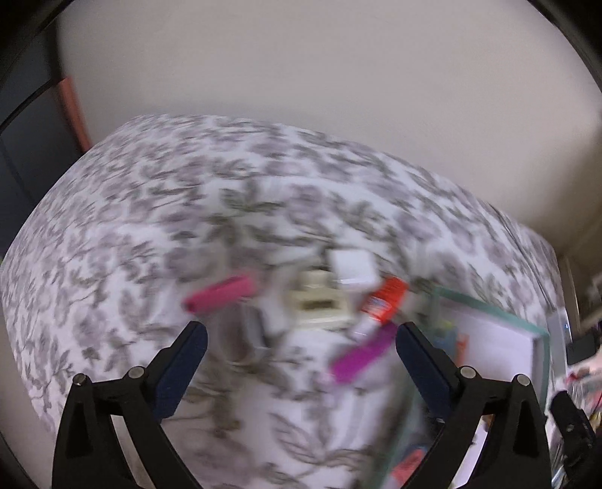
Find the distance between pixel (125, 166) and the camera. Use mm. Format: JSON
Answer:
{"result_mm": 353}
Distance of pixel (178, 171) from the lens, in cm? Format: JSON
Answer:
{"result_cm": 33.2}
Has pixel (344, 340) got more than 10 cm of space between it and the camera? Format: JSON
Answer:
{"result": true}
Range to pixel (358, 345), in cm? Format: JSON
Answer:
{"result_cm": 19.8}
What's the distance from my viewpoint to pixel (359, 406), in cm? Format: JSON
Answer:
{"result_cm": 17.0}
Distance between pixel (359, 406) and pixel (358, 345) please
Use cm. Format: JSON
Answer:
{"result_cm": 5.8}
